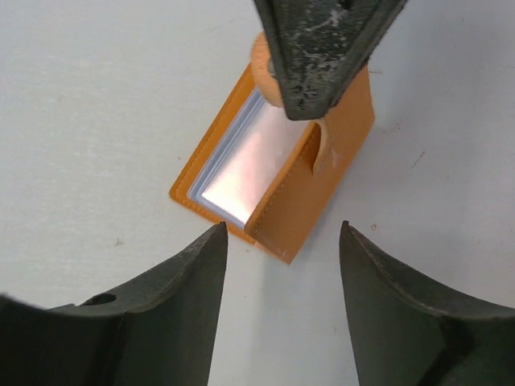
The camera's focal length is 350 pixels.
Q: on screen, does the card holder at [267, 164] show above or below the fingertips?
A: Above.
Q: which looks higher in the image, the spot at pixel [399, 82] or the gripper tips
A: The spot at pixel [399, 82].
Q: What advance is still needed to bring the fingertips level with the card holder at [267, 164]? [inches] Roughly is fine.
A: 3 in.
